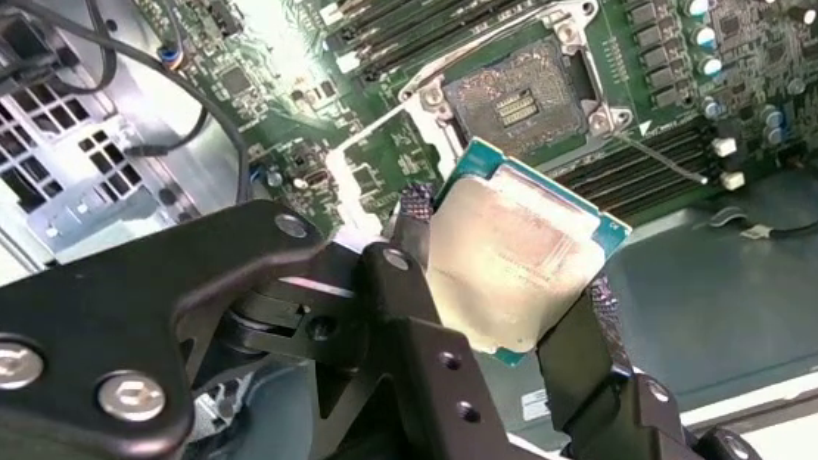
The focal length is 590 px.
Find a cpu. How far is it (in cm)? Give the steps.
Location: (523, 246)
Endpoints: (431, 215), (573, 300)
Span in the image = √((573 − 431)² + (300 − 215)²) = 165 px
Actual span ≈ 4.2 cm
Depth = focal length × actual span ÷ span in the image = 590 × 4.2 ÷ 165 = 15.0 cm
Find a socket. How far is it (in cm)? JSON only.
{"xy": [515, 95], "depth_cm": 28.9}
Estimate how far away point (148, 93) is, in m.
0.309
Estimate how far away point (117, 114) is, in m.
0.316
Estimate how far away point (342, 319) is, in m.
0.105
